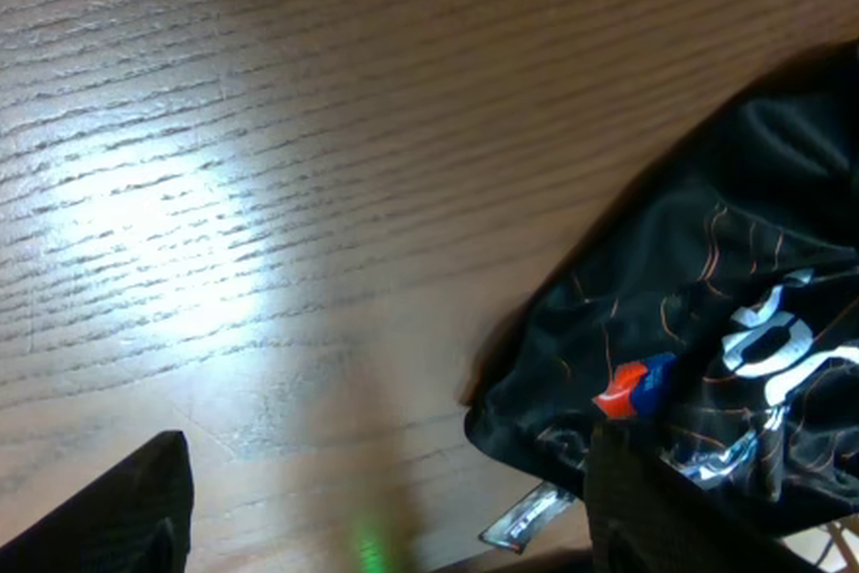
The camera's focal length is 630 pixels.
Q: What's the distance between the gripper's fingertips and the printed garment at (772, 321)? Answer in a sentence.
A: Distance from the claw tips to the printed garment at (772, 321) is estimated at 0.204 metres.
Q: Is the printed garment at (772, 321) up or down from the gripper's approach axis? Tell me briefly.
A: The gripper should go down.
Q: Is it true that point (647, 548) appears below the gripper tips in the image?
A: Yes.
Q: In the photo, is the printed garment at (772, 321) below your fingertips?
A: No.
